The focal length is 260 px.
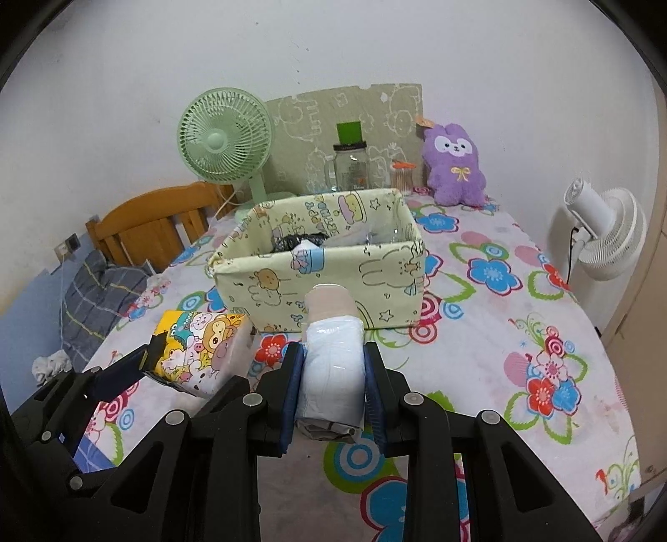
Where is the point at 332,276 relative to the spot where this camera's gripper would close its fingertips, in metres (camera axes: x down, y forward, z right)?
(-0.044, 0.083, 0.000)

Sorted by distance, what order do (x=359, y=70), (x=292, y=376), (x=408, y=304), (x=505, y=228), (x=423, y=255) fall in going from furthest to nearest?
1. (x=359, y=70)
2. (x=505, y=228)
3. (x=408, y=304)
4. (x=423, y=255)
5. (x=292, y=376)

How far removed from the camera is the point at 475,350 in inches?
8.33

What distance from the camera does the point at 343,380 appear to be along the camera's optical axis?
0.324 feet

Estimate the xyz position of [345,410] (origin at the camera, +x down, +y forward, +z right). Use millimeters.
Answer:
(48, 91, 6)

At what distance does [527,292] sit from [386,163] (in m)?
0.485

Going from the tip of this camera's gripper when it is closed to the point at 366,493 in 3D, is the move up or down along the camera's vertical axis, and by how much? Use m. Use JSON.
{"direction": "down", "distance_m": 0.107}

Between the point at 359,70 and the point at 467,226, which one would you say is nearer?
the point at 467,226

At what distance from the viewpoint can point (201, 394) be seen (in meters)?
0.109

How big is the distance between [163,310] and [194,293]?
6.2 cm

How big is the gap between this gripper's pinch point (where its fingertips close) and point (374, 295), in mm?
104

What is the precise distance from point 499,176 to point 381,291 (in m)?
0.609

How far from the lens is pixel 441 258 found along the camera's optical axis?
13.34 inches

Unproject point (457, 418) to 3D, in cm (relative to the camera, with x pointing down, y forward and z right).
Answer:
(4.4, 7.0, 4.2)

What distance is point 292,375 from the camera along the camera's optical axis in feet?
0.303

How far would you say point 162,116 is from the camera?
0.555 metres

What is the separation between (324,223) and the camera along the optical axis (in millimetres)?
337

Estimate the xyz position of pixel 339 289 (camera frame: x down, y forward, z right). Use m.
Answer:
(0.003, 0.152, 0.005)

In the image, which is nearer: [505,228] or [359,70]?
[505,228]

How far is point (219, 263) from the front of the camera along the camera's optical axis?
213mm

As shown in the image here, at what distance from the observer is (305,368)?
0.352 ft

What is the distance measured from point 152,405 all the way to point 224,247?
191mm

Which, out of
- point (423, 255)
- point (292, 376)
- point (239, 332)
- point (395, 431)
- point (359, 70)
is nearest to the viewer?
point (395, 431)

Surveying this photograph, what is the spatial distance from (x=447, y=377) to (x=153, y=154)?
0.991 meters

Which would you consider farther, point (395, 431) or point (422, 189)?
point (422, 189)

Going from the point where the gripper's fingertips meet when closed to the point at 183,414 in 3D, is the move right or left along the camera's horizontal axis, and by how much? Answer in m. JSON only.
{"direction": "left", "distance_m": 0.049}

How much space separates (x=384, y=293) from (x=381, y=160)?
507 mm
